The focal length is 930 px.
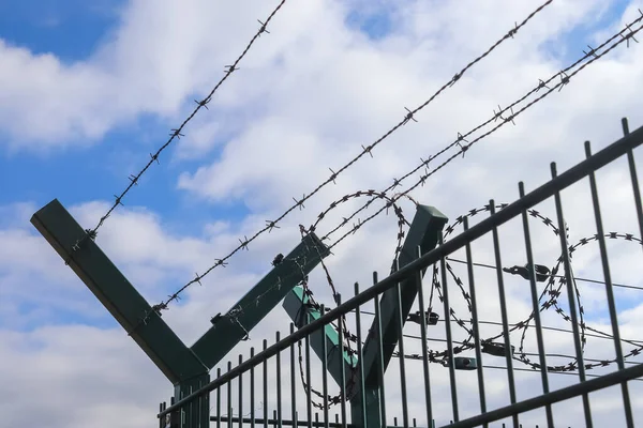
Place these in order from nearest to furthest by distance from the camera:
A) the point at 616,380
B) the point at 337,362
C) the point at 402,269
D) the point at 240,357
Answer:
the point at 616,380, the point at 402,269, the point at 240,357, the point at 337,362

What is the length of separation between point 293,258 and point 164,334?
119 centimetres

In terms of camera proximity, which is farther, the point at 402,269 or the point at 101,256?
the point at 101,256

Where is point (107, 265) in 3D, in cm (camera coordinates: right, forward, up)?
(-172, 749, -42)

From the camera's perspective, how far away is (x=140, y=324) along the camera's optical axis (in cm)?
734

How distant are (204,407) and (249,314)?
4.01ft

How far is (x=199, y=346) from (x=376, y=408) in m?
1.55

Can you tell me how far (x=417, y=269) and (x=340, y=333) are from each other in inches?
30.4

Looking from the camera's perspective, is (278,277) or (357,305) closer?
(357,305)

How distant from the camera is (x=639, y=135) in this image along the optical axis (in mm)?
2930

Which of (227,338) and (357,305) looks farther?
(227,338)

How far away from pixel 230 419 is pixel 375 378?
112cm

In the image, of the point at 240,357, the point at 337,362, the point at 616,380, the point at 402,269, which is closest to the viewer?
the point at 616,380

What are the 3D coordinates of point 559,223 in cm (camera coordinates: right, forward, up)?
(80, 313, -3)

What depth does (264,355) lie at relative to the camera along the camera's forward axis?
538 cm

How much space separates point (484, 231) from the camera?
3.56 m

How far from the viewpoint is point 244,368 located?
221 inches

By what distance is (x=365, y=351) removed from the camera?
655cm

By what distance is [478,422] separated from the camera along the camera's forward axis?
3.40 meters

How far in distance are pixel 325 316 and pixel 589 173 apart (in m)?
1.97

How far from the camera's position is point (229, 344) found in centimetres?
757

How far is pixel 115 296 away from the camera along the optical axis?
7395 millimetres

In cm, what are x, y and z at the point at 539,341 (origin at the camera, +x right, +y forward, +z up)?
(76, 322, -44)
